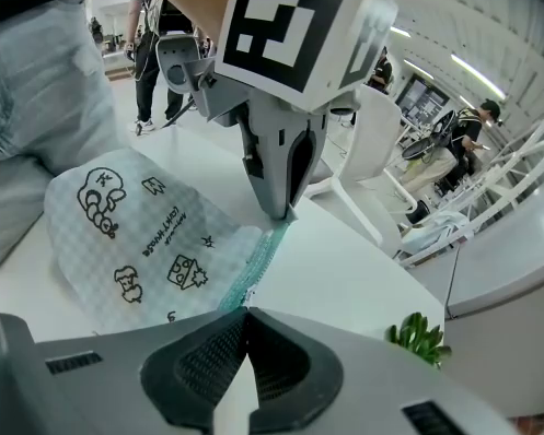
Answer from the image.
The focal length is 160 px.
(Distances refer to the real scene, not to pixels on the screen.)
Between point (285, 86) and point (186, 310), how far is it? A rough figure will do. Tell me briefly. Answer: Measured in 3D, the distance from point (186, 310) to point (285, 86) is 146mm.
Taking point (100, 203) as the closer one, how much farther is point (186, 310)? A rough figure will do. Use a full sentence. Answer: From the camera, point (186, 310) is more distant than point (100, 203) by 26mm.
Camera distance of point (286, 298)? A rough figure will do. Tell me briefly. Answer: The camera is separated from point (286, 298) by 145mm.
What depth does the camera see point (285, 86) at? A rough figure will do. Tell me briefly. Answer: Point (285, 86) appears at a camera distance of 65mm.
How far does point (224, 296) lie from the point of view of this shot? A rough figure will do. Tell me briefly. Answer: Along the camera's viewing axis, point (224, 296) is 121mm out.
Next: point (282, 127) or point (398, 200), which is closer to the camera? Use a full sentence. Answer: Point (282, 127) and point (398, 200) differ in depth, and the closer of them is point (282, 127).
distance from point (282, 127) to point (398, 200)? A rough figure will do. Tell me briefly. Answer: The estimated distance from point (398, 200) to point (282, 127) is 2730mm.
